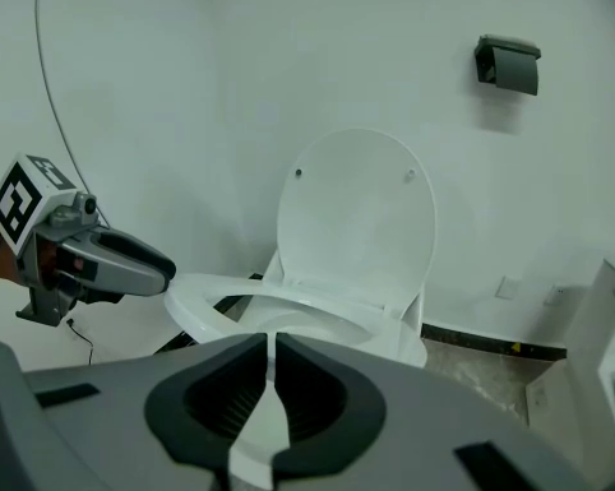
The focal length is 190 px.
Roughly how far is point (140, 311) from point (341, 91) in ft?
3.72

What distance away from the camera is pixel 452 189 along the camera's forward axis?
54.3 centimetres

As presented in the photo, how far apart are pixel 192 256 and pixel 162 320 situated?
328 millimetres

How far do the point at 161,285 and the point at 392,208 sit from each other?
0.41 metres

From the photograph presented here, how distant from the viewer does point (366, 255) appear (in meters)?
0.44

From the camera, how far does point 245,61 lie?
0.61 m

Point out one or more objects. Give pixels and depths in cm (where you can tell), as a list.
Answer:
- black holder (507, 64)
- seat ring (250, 300)
- lid (360, 218): 42.9 cm

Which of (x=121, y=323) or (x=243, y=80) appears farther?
(x=243, y=80)

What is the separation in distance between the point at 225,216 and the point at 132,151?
0.53 metres

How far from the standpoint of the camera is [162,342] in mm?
691

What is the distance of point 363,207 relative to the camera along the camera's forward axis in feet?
1.38

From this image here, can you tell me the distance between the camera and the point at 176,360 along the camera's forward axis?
0.204ft

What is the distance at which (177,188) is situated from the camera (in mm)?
669

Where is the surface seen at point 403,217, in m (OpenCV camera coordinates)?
(0.196, -0.055, 0.378)

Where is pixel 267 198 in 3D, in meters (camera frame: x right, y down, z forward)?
(-0.188, -0.226, 0.887)

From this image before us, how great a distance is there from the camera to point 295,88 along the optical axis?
1.973ft

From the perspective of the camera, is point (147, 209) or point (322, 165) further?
point (147, 209)

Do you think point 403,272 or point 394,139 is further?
point 403,272
